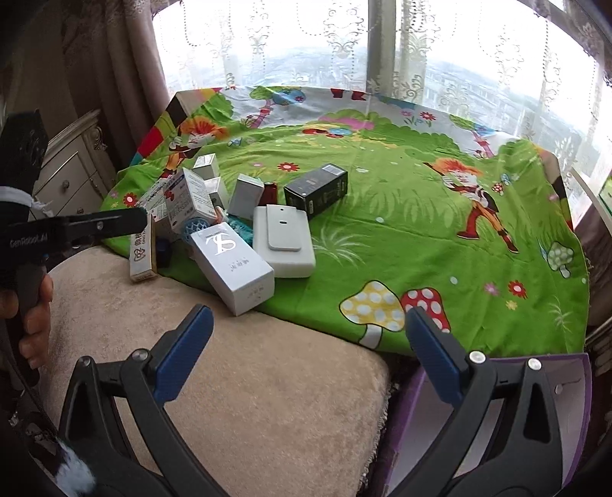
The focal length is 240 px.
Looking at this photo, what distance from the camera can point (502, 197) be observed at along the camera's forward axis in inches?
13.44

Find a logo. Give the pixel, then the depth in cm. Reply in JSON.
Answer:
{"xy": [222, 242], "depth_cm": 20.6}

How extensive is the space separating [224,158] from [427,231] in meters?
0.392

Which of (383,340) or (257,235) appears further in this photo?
(257,235)

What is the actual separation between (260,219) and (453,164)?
16.54 inches

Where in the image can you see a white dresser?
[72,168]

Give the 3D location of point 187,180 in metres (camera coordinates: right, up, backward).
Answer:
(-0.138, 0.065, -0.235)

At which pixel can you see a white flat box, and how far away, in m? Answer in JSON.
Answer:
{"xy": [284, 238], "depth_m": 0.238}

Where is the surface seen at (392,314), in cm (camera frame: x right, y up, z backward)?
(7.9, -7.4, -20.8)

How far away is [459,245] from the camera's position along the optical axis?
0.864 ft

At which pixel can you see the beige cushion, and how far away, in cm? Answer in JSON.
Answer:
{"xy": [237, 382], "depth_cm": 12.3}

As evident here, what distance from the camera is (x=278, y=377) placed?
0.441 ft

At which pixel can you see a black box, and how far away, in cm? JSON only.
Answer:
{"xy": [317, 187], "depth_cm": 28.3}

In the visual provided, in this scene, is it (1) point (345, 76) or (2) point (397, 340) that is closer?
(2) point (397, 340)

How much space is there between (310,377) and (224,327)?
0.247ft

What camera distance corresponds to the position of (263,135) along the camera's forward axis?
0.493 meters

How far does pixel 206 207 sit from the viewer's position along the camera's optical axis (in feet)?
0.796

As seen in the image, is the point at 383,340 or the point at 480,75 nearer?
the point at 383,340

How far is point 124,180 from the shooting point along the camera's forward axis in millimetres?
330

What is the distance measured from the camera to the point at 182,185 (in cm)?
23.3

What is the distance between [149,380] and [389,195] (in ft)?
1.147

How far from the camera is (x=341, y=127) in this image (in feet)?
1.753
